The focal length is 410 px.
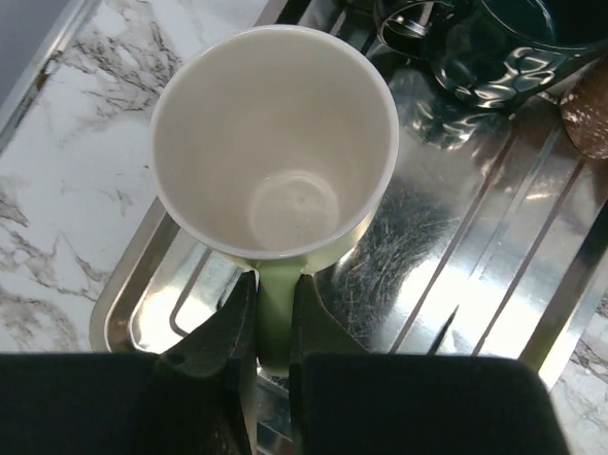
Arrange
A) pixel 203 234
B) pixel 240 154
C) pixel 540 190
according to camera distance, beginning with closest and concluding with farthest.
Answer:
pixel 203 234, pixel 240 154, pixel 540 190

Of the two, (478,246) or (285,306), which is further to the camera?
(478,246)

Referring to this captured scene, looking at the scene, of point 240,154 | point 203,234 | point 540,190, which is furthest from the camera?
point 540,190

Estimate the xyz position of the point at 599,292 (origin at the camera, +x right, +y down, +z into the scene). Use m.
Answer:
(0.179, 0.040, 0.244)

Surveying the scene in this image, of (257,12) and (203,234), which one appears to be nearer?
(203,234)

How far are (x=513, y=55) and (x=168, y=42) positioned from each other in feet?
0.67

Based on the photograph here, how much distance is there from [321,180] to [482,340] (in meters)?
0.15

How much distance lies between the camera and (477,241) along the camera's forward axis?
248 millimetres

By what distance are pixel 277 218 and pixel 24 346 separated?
8.04 inches

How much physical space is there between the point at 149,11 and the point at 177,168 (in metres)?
0.19

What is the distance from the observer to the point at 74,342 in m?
0.26

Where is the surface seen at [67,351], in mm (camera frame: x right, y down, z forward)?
(-152, 80, 254)

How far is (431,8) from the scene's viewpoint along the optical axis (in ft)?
0.70

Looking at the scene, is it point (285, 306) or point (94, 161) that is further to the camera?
point (94, 161)

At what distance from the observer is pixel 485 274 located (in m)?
0.25

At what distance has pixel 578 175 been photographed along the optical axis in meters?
0.25

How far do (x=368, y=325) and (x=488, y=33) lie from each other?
0.17 meters

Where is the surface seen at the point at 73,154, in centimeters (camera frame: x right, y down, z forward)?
(-15.1, -4.8, 26.1)

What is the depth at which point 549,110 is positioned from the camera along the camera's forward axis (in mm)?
250

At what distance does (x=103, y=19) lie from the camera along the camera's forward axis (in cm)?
26.5

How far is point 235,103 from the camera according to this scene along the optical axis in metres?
0.15

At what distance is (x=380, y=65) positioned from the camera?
0.25 m

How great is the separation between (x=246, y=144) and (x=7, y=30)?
0.23 m
